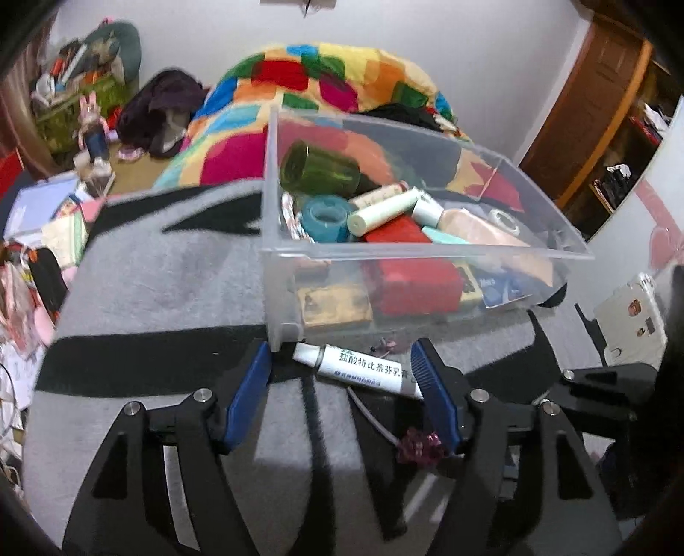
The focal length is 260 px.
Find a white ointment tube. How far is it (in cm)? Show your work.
Pixel: (364, 369)
Opposite edges: (355, 385), (363, 353)
Size in the image = √((363 − 355)² + (385 − 353)²) = 33 px
Actual size ≈ 1.7 cm
Depth = focal length × actual size ÷ size in the image = 260 × 1.7 ÷ 33 = 13.4 cm
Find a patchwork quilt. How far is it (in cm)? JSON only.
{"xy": [325, 94], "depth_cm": 59.2}
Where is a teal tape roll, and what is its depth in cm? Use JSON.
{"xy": [325, 216], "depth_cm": 18.6}
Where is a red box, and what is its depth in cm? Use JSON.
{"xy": [411, 282], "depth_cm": 10.9}
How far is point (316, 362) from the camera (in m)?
0.13
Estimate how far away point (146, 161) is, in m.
0.59
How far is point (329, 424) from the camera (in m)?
0.11
